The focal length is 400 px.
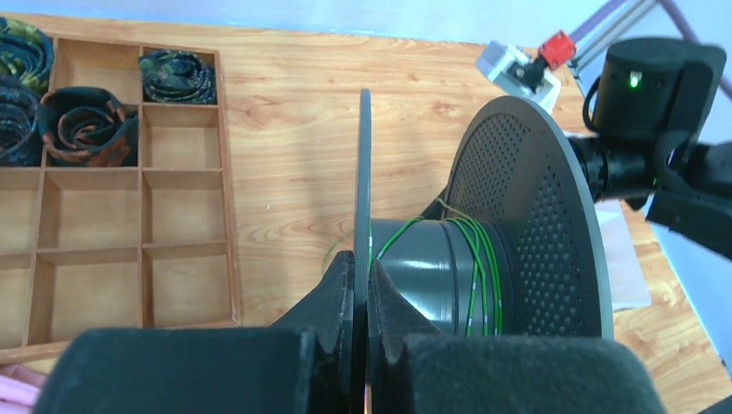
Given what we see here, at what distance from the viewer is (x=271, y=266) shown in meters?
0.47

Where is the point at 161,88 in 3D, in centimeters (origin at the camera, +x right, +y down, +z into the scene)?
(-23.2, -13.4, 45.1)

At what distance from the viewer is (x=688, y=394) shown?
60.5cm

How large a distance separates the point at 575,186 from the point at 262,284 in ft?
1.29

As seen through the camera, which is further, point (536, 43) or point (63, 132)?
point (536, 43)

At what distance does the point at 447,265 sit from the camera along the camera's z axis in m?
0.17

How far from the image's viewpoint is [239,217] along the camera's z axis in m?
0.48

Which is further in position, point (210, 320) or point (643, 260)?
point (643, 260)

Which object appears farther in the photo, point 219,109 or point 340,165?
point 340,165

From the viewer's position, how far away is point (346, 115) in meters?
0.60

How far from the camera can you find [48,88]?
42.1 centimetres

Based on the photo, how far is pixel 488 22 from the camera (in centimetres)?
73.9

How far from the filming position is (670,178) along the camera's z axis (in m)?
0.29

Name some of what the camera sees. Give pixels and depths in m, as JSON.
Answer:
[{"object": "hub", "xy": [435, 277], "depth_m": 0.162}]

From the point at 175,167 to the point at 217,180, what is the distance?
61 mm

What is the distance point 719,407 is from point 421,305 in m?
0.77

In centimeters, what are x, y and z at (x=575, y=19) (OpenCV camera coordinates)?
(41.5, -37.1, 79.7)

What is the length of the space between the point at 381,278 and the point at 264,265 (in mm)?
374
